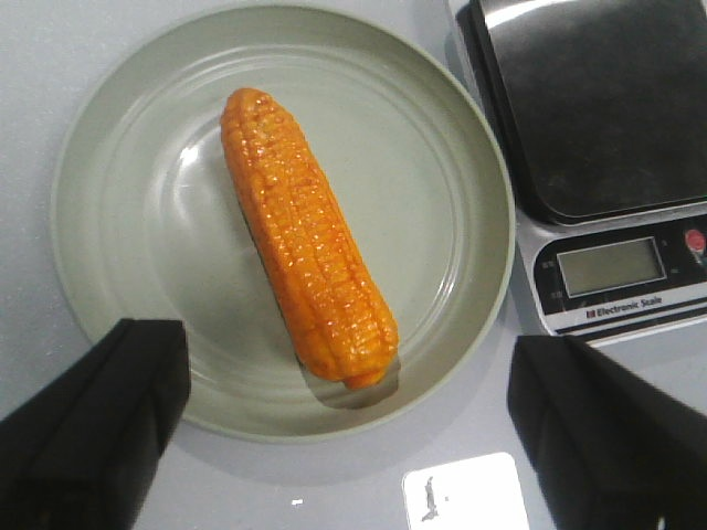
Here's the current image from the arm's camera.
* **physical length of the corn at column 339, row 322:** 0.13 m.
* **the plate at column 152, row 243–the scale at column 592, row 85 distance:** 0.22 m.
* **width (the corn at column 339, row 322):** 0.04 m.
